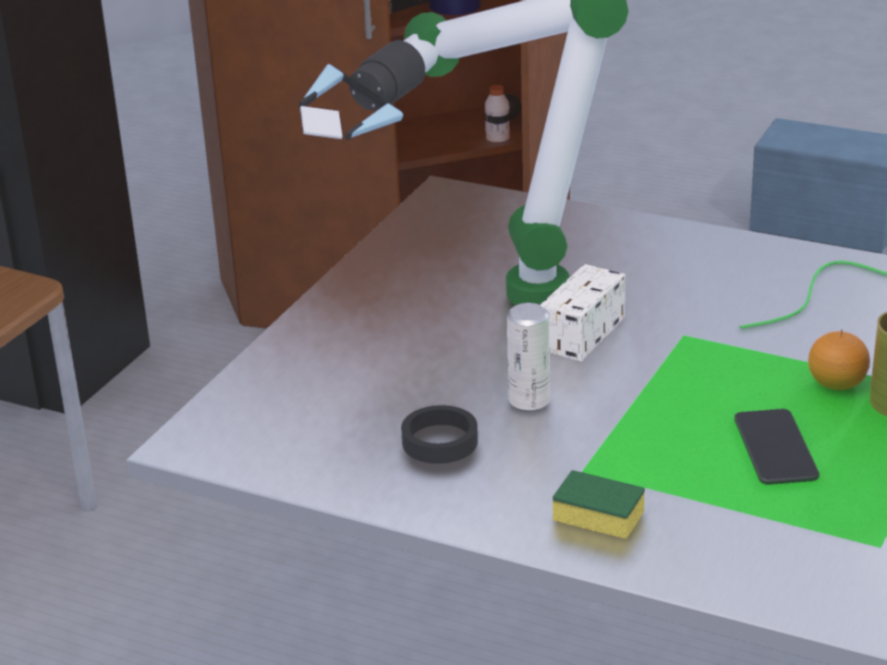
### What's the z-distance of the tile @ (321, 122) from the camera in meters? Return JSON.
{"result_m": 2.34}

### Estimate how far the box @ (585, 310) lies from the tile @ (321, 122) in the physical scene. Answer in meters. Return JSON.
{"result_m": 0.43}

### Say the depth of the sponge @ (598, 503). Answer in meters. Return JSON.
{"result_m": 2.04}

### Which has the larger distance to the camera, the surface at (338, 646) or the surface at (447, 56)? Return JSON.
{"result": "surface at (338, 646)"}

### Calculate the distance from the sponge @ (598, 503) to the can @ (528, 356). Answer in meters. Return JSON.
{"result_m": 0.26}

### Distance of the box @ (585, 310) from the lens in meters? Return JSON.
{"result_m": 2.35}

### How far into the scene is the can @ (528, 356), counting from the camera in meters? Return JSON.
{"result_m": 2.23}

### How far away from the viewer does the surface at (589, 511) sit in meters? Return JSON.
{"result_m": 2.04}

